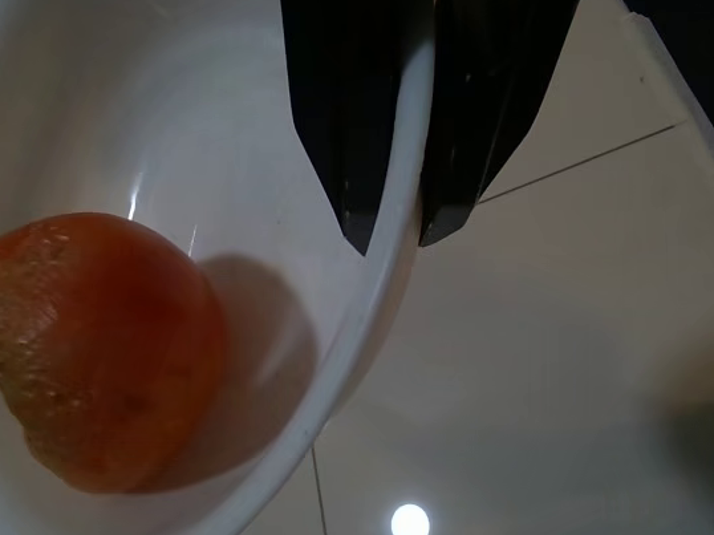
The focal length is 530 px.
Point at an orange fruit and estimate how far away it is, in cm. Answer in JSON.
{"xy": [84, 351], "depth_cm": 10.9}
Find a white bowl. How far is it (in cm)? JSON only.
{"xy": [84, 523], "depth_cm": 11.9}
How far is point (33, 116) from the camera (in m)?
0.164
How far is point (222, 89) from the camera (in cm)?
14.9
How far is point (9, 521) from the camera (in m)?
0.120
